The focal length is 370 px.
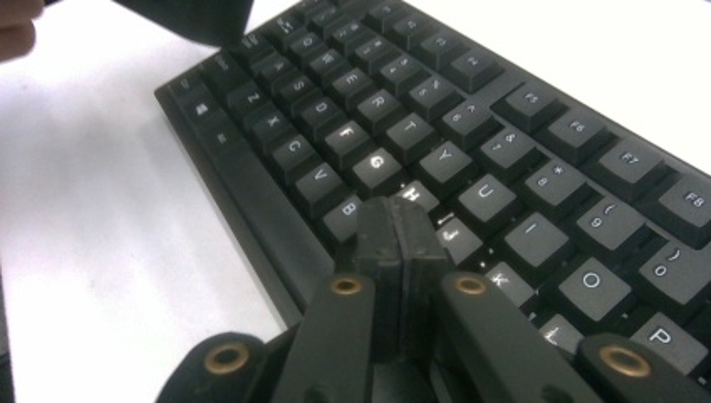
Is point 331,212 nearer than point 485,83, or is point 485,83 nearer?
point 331,212

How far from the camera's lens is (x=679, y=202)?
103 mm

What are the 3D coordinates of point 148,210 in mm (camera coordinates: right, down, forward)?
(-93, 4, 164)

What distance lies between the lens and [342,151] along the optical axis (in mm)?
136

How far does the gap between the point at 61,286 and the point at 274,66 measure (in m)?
0.13

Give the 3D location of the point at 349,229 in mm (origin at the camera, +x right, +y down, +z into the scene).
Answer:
(-2, 9, 118)

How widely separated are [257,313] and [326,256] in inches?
1.45

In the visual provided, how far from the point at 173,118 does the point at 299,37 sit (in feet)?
0.23

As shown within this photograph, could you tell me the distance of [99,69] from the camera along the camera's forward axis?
22.9 centimetres

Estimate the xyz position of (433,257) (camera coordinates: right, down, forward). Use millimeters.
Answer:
(16, 12, 75)

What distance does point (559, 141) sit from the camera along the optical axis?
0.12 meters

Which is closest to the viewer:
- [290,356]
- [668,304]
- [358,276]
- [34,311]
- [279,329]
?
[290,356]

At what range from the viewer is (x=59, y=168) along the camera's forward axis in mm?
188

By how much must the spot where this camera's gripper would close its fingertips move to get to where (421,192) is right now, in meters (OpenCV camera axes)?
(0.013, -0.010, 0.009)

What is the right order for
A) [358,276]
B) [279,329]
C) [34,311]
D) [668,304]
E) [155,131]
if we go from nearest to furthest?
[358,276], [668,304], [279,329], [34,311], [155,131]

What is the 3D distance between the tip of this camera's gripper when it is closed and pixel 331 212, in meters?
0.02

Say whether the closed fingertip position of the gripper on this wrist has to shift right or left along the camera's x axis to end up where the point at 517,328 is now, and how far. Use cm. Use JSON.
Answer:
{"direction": "right", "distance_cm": 1.7}

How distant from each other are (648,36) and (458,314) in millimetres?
188

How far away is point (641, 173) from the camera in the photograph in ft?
0.36

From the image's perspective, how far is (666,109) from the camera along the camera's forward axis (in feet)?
0.48

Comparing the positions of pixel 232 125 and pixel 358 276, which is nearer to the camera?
pixel 358 276

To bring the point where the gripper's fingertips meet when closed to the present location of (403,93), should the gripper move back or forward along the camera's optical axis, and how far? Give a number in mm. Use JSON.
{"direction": "forward", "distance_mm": 37}

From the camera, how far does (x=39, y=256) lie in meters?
0.16

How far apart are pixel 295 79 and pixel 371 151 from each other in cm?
5.5

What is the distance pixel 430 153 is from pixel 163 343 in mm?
118

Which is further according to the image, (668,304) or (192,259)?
(192,259)

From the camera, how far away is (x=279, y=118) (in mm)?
152
